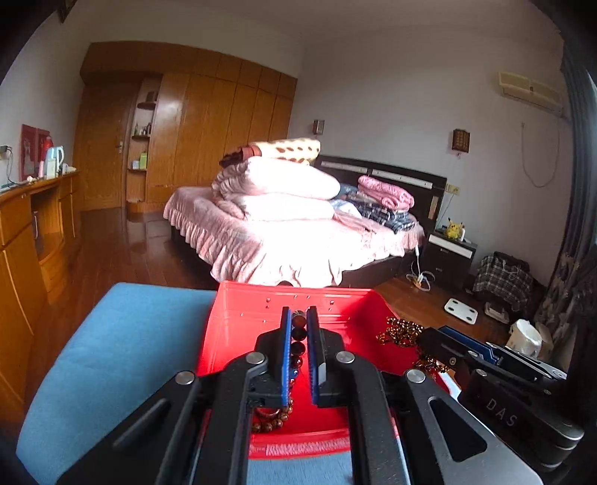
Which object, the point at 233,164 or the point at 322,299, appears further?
the point at 233,164

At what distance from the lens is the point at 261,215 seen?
43.47 inches

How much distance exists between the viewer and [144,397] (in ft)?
0.56

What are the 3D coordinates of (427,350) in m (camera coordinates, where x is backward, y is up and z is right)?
(-0.135, -0.069, 0.092)

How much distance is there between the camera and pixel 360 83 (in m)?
2.49

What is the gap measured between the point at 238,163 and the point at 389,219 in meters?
1.17

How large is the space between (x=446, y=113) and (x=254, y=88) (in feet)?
9.28

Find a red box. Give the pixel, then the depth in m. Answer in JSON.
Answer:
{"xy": [239, 335], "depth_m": 0.312}

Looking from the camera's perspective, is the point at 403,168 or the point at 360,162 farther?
the point at 360,162

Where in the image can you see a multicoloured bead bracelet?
[297,337]

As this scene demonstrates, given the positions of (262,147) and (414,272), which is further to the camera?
(414,272)

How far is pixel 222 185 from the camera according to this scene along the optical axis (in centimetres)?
120.6

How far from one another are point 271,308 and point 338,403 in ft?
0.95

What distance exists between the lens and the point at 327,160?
3097mm

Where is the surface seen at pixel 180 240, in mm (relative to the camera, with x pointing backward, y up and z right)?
(-1895, 130, -1080)

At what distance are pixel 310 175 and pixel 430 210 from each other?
160.6 centimetres

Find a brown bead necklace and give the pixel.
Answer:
[401, 332]

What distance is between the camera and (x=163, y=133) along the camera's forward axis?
2.40 m

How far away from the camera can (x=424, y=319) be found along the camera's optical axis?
4.411ft

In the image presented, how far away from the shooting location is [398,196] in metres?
1.59
